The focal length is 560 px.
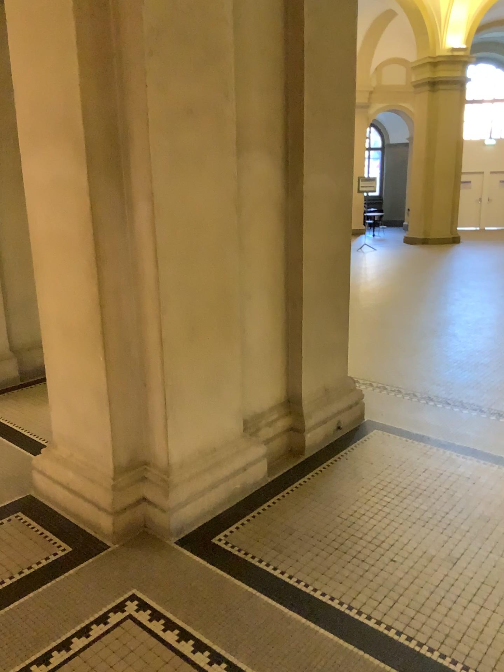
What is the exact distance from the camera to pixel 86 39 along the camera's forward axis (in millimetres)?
2197

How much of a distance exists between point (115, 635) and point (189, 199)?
5.79 feet

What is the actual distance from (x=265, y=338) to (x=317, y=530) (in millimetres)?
1091

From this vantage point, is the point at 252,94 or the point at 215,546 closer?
the point at 215,546

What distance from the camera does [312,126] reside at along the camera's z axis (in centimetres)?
311

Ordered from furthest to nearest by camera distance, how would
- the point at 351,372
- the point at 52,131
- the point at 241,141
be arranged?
1. the point at 351,372
2. the point at 241,141
3. the point at 52,131

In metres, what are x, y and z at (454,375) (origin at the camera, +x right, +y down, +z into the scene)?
(1.70, 0.39, 4.65)

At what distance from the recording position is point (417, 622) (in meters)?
2.06

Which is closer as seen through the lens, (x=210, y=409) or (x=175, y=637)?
(x=175, y=637)

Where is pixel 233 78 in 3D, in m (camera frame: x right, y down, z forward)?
(-0.08, -1.19, 2.64)

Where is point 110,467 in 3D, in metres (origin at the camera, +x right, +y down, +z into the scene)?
(-0.65, 0.64, 2.56)

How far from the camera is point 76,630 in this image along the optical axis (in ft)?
6.70

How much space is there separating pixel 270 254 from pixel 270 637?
1.91 m

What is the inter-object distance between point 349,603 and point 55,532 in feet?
4.59

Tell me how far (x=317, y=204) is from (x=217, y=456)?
155cm

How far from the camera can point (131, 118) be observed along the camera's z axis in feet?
7.51

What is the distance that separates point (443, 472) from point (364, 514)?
25.7 inches

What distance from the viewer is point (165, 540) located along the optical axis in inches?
101

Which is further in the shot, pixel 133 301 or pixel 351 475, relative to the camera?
pixel 351 475

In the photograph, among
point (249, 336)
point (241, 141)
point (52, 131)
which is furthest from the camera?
point (249, 336)

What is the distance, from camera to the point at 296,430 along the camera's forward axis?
3.39 m

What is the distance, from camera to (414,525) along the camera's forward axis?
2.65m

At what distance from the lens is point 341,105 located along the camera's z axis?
3.27m
